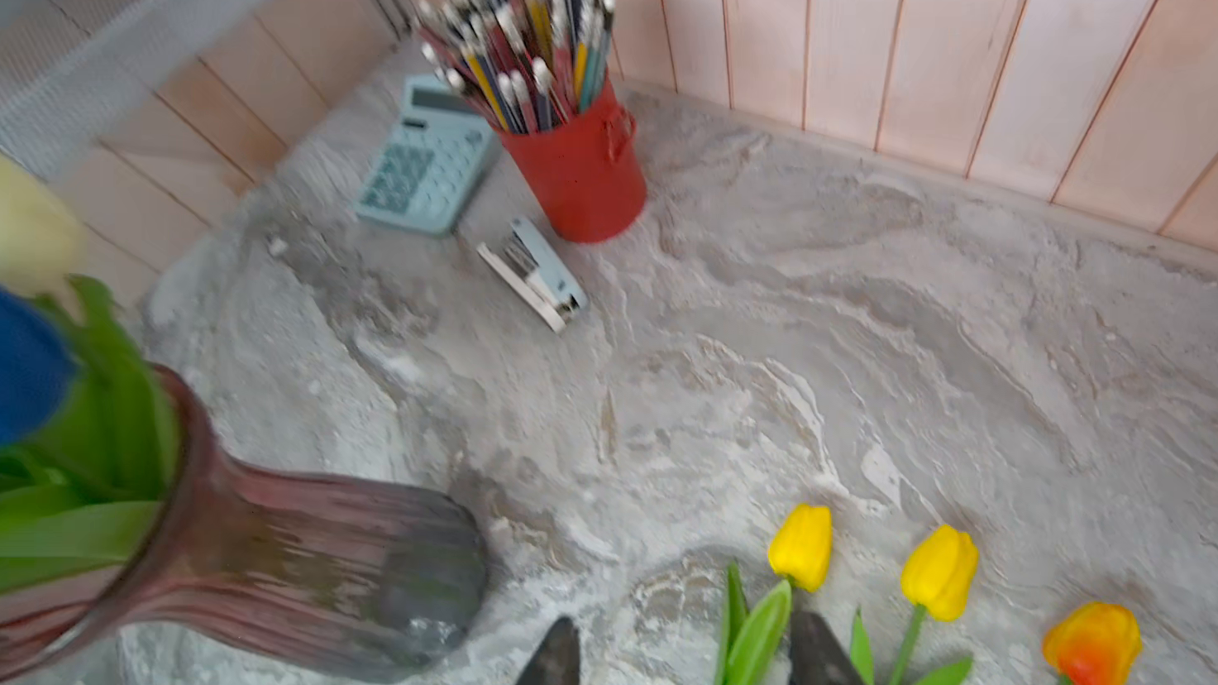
Depth reading at the orange-tinged flower at pixel column 1096, row 644, in millimetres?
265
The yellow flower at pixel column 803, row 543 is how far from the camera, in millimetres?
309
What would you say the width of the orange-tinged flower at pixel column 1096, row 644 is, in millimetres?
42
